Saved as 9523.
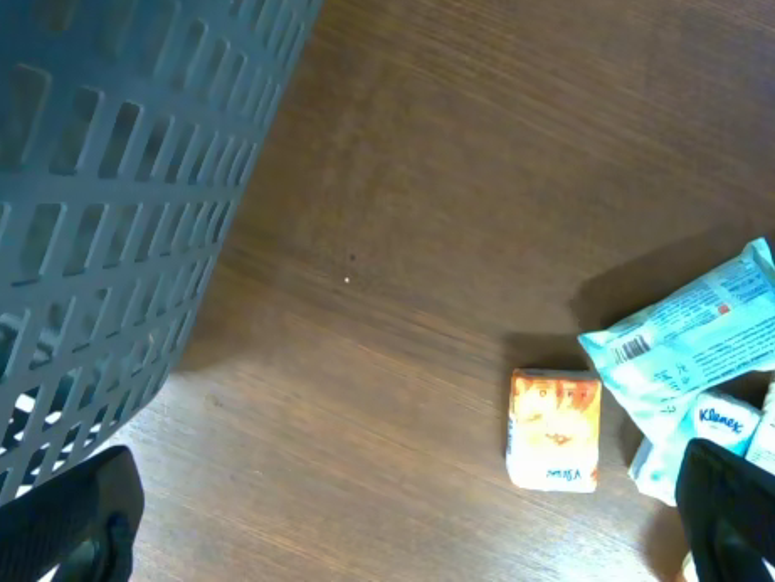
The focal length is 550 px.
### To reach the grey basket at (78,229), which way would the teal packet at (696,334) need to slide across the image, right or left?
Left

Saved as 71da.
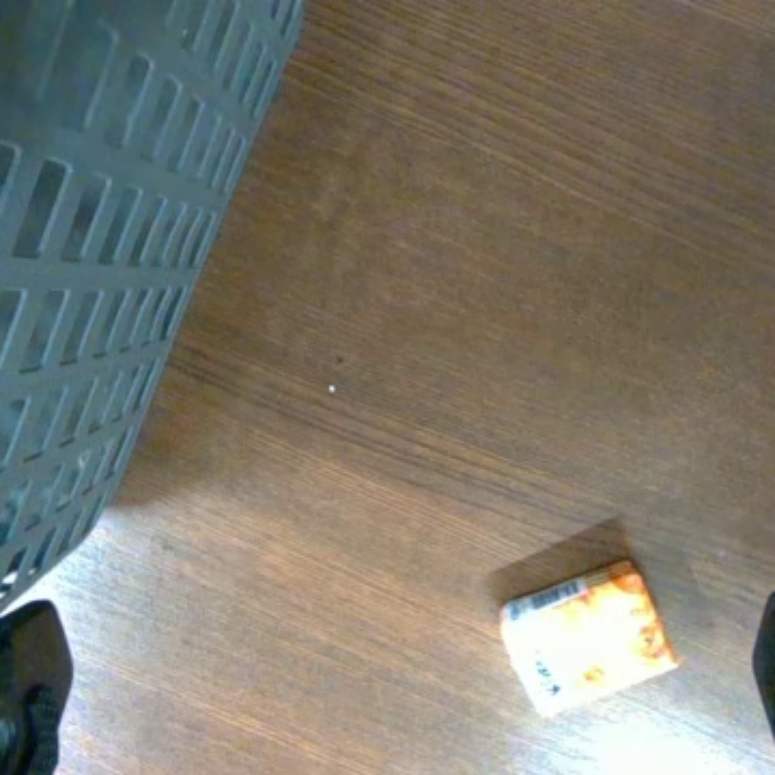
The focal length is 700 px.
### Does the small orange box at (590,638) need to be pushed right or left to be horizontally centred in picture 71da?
Left

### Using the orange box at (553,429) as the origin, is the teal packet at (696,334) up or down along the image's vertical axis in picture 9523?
Up

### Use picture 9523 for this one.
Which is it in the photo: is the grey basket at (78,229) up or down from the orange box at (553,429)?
Up

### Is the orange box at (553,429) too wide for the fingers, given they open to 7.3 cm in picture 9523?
Nope

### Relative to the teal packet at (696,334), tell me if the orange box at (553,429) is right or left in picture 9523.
Left

